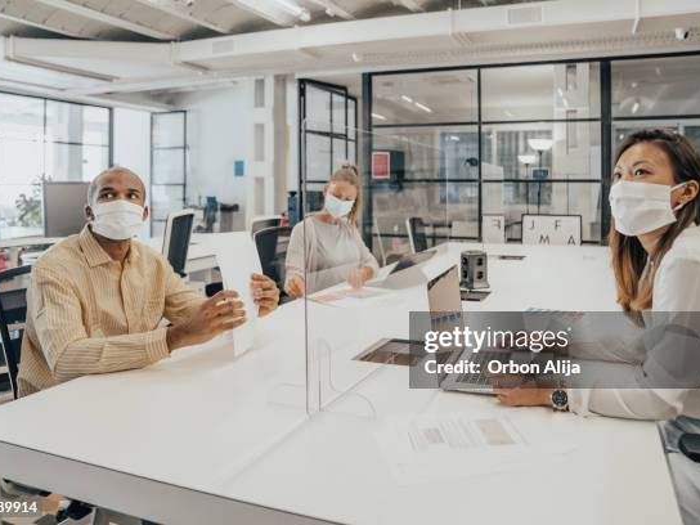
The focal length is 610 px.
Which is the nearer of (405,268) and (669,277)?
(669,277)

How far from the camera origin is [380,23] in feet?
19.3

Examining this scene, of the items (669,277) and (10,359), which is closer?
(669,277)

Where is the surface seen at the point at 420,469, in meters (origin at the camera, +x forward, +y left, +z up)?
(1.06, -0.12, -0.36)

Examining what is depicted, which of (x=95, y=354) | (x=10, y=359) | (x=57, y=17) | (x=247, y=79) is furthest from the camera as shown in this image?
(x=247, y=79)

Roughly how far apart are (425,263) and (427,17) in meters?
4.34

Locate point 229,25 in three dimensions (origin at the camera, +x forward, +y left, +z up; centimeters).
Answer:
(652, 128, 253)

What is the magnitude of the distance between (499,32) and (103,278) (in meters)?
4.91

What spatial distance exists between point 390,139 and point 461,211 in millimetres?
2016

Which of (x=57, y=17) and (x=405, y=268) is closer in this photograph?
(x=405, y=268)

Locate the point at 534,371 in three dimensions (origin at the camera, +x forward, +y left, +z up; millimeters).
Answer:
(1425, -426, -251)

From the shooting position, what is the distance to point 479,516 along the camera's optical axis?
915mm

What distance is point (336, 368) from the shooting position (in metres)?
1.51

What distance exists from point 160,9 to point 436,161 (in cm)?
469

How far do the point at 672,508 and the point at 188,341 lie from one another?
1.16 metres

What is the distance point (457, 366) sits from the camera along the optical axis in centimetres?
157

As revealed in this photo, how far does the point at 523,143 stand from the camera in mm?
7251

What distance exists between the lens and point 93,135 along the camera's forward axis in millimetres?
10403

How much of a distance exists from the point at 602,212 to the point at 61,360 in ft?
21.4

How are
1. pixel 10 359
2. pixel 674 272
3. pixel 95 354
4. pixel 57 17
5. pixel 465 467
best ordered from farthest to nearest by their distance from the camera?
pixel 57 17 → pixel 10 359 → pixel 95 354 → pixel 674 272 → pixel 465 467

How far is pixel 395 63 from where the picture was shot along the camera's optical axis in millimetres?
7211

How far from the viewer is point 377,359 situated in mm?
1707

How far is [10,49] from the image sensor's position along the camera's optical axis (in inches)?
261
